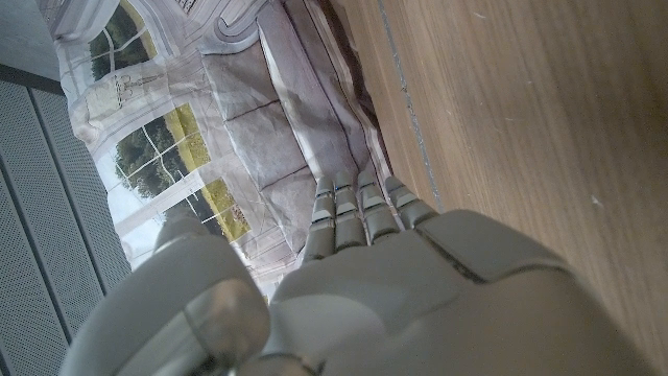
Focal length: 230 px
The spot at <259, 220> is 37.6 centimeters above the table.
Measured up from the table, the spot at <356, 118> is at 5.2 centimeters.
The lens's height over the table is 11.7 centimeters.
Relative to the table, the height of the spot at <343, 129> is 9.2 centimeters.
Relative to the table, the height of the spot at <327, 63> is 8.4 centimeters.
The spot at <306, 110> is 16.9 centimeters above the table.
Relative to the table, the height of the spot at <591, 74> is 0.0 centimeters.
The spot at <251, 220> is 39.2 centimeters above the table.
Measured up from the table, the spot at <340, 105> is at 8.2 centimeters.
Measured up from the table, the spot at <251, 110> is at 30.0 centimeters.
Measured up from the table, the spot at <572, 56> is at 0.0 centimeters.
